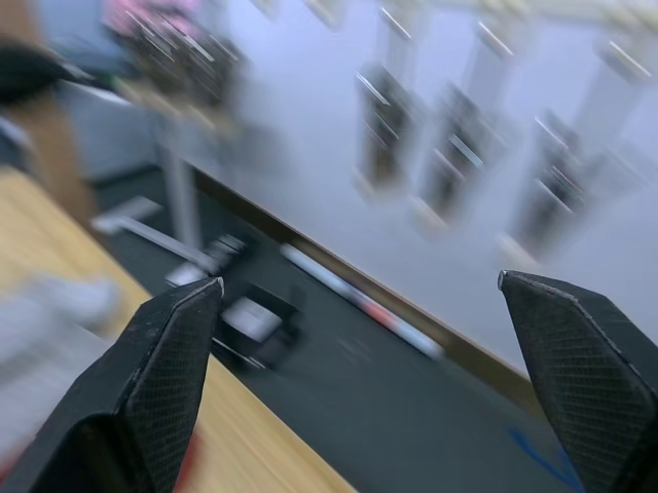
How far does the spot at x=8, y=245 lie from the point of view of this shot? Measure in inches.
14.9 inches.
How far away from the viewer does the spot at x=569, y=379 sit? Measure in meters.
I'd estimate 0.077 meters.
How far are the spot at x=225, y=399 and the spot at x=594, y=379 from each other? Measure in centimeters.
I get 25.9 centimeters.
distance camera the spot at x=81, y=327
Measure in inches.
12.1 inches or so.
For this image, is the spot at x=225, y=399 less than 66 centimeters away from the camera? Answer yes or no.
yes
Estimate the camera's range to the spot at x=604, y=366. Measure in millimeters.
About 67 millimeters from the camera.
